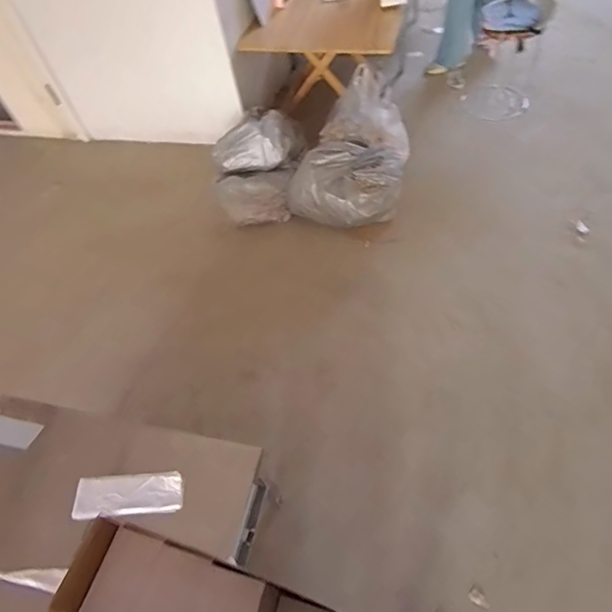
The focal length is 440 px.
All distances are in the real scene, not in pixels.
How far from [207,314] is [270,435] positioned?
3.074 feet

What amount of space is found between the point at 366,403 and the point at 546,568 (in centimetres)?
81.4

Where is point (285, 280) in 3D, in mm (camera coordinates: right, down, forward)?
(-104, -129, 2205)

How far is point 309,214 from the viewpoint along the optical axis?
2143mm

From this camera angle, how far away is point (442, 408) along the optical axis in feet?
5.847

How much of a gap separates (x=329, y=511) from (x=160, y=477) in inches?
26.09

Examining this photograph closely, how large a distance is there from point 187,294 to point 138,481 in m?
1.465

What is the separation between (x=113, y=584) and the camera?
0.653m

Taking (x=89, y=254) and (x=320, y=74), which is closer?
(x=89, y=254)

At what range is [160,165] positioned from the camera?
254.6 centimetres

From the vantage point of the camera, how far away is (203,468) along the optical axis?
3.577 ft

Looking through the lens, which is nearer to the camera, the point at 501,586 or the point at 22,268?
the point at 501,586

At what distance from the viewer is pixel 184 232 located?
2.436 meters

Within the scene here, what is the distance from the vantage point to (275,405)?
5.799 ft

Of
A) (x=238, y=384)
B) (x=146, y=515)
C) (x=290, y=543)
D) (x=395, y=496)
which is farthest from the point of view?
(x=238, y=384)

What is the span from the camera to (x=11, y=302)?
2.265 metres

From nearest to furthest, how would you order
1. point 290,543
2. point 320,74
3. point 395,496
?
point 290,543, point 395,496, point 320,74

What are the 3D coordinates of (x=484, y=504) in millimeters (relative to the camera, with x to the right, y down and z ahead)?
(622, 690, 1532)

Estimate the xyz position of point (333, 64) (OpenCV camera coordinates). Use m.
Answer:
(0.163, -1.410, 2.564)

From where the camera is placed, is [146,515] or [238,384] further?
[238,384]

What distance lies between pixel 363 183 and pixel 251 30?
49.32 inches

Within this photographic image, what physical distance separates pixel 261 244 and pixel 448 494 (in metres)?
1.431

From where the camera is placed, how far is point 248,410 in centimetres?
176.2
